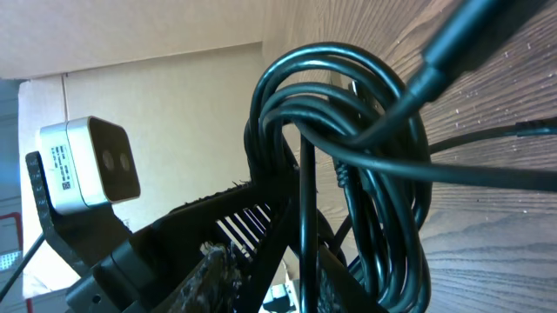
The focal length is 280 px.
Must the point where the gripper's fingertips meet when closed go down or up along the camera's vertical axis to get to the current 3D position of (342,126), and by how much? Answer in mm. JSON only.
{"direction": "up", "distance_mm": 44}

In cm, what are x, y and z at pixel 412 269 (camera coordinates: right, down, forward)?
(4.5, 3.8, 9.3)

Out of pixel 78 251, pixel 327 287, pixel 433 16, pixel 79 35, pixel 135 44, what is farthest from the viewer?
pixel 135 44

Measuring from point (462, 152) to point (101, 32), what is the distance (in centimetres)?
80.4

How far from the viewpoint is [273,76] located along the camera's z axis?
0.395 feet

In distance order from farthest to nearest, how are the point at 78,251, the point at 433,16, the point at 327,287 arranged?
the point at 433,16
the point at 78,251
the point at 327,287

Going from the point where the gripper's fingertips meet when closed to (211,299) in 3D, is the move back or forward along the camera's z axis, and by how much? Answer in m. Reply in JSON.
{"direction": "back", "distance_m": 0.030}

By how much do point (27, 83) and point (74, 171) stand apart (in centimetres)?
101.0

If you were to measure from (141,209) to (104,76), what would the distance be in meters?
0.438

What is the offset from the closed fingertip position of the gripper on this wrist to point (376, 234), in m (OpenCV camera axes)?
(0.037, -0.006, 0.009)

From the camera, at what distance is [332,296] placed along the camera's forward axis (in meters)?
0.068

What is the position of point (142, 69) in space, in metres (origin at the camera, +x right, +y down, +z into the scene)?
(-0.433, -0.278, 0.908)

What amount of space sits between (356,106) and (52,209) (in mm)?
138

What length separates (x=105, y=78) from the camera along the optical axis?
0.889 m

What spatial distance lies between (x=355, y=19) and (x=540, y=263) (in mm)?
279

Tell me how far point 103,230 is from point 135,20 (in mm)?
693

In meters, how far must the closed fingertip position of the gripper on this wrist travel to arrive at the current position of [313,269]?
0.013

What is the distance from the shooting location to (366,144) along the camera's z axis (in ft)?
0.266

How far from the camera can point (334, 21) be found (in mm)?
378

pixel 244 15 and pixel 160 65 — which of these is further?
pixel 160 65

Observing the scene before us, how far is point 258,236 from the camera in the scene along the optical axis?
0.464ft

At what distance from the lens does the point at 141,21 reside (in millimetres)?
686

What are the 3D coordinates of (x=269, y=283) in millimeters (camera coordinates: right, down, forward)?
(-3, 62, 135)

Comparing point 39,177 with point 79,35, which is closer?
point 39,177

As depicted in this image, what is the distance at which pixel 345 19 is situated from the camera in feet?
1.139

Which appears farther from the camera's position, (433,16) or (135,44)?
(135,44)

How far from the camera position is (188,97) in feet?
3.045
